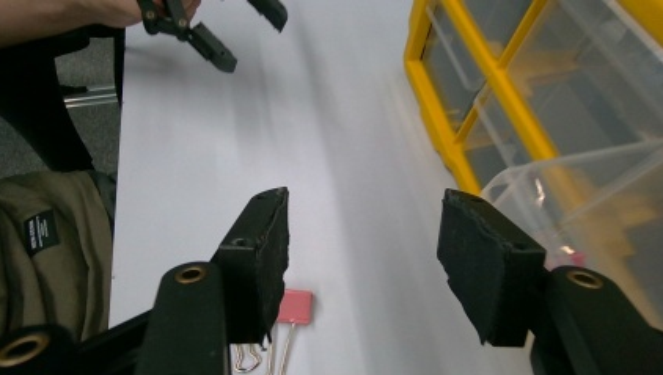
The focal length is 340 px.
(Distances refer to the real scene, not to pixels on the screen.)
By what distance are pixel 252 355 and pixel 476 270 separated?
9.33 inches

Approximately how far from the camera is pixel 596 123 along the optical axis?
0.187m

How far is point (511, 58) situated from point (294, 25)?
0.306 metres

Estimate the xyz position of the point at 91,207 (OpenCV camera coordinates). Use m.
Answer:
(-0.279, 0.024, 0.395)

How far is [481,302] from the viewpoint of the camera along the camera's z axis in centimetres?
7.6

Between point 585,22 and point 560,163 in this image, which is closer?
point 560,163

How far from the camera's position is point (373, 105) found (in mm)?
393

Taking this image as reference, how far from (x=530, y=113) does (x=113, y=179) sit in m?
0.479

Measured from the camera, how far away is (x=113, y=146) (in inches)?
42.04

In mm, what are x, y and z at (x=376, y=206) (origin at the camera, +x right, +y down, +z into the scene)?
(43, 18, 330)

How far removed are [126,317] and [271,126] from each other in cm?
22.3

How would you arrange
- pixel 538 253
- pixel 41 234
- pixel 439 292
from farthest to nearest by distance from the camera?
pixel 41 234, pixel 439 292, pixel 538 253

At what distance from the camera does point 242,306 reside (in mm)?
71

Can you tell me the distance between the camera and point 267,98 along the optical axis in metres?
0.393

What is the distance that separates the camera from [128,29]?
446 millimetres

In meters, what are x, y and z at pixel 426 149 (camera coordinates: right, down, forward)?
(0.102, -0.040, 0.365)

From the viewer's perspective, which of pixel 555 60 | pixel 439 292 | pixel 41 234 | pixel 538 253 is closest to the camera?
pixel 538 253

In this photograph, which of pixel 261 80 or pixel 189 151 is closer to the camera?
pixel 189 151

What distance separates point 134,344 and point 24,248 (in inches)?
15.14

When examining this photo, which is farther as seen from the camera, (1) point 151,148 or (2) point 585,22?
(1) point 151,148

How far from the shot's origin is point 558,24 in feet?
0.656

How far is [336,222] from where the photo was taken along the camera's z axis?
0.321 meters

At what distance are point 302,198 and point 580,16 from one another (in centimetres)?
24.3
